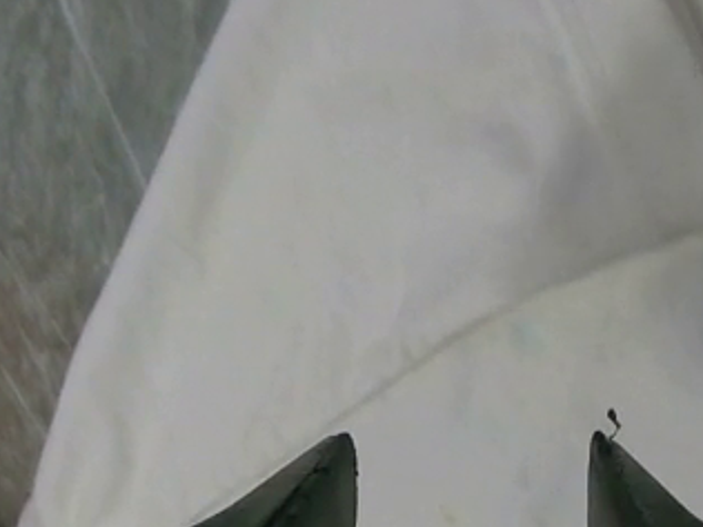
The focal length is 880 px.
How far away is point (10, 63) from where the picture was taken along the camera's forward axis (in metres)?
0.37

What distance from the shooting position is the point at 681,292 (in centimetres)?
15.6

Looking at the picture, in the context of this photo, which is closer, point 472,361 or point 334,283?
point 472,361

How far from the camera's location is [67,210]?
0.37 m

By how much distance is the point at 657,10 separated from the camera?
14.4 centimetres

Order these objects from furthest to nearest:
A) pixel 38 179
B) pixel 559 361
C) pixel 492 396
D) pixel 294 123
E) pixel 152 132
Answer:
1. pixel 38 179
2. pixel 152 132
3. pixel 294 123
4. pixel 492 396
5. pixel 559 361

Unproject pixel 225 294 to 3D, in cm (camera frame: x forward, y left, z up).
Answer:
(29.1, 3.9, -1.1)

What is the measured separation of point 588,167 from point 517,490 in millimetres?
86

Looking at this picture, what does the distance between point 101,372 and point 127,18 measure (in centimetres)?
14.7

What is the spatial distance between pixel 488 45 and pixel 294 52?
6.5 cm

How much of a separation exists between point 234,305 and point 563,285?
0.14m

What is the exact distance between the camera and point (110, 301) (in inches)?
13.87

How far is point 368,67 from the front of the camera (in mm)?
206

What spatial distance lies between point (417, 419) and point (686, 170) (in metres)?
0.11

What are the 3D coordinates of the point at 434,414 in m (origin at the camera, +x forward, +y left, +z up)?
(0.227, -0.022, -0.040)

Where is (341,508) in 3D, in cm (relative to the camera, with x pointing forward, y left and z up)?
(13.6, 0.2, -3.8)

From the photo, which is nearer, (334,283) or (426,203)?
(426,203)

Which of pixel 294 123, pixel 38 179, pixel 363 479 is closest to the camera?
pixel 294 123

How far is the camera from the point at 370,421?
251 millimetres

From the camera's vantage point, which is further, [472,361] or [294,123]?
[294,123]

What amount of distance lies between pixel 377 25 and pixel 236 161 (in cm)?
7.6

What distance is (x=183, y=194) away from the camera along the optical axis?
11.51 inches

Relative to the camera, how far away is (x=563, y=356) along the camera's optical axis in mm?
185
